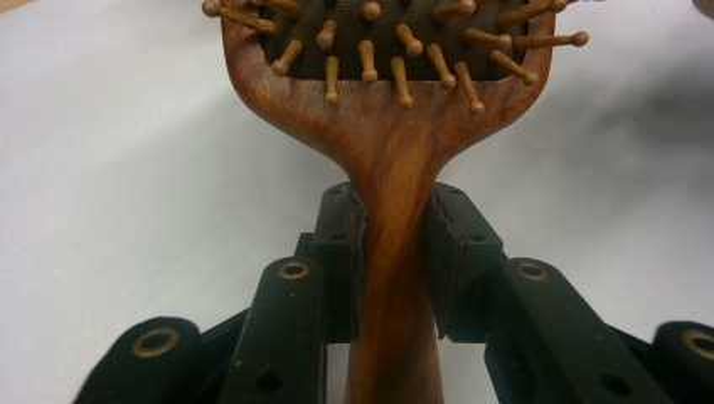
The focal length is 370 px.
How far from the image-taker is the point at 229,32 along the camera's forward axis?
0.267 feet

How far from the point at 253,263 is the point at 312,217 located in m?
0.034

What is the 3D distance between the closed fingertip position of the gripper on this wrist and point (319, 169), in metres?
0.088

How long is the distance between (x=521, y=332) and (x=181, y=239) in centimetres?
15.7

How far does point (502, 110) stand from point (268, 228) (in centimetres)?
12.2

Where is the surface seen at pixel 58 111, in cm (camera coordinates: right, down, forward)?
(-18.4, -5.6, 22.3)

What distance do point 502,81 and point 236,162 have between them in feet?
0.493

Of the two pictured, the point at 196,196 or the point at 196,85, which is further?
the point at 196,85

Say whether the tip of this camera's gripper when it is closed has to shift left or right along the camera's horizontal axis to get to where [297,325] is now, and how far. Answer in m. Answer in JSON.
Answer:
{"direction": "left", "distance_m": 0.019}

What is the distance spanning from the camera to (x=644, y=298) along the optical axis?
151mm

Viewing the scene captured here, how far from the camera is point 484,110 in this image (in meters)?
0.082

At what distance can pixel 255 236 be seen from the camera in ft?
0.561

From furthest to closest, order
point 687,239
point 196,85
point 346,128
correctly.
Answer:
point 196,85
point 687,239
point 346,128

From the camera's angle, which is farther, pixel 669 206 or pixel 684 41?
pixel 684 41

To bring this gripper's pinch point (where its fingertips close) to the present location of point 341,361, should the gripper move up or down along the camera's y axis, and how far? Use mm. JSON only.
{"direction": "down", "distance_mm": 50}

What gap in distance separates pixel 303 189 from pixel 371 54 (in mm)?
116

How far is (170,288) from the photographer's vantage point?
0.157 metres

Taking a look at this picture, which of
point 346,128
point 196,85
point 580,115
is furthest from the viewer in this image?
point 196,85

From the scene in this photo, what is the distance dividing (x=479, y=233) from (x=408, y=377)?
37mm

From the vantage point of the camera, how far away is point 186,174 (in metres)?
0.193

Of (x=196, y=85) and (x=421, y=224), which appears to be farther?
(x=196, y=85)

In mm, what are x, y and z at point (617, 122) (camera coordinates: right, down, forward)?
(149, -46, 207)

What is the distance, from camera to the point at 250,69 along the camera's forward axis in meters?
0.081

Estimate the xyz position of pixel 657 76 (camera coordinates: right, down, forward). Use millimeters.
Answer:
(189, -79, 228)

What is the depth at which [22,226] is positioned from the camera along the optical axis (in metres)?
0.177

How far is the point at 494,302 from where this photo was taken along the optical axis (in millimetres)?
67

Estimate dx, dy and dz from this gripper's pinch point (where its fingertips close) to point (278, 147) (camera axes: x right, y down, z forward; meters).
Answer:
(-0.053, -0.038, 0.089)
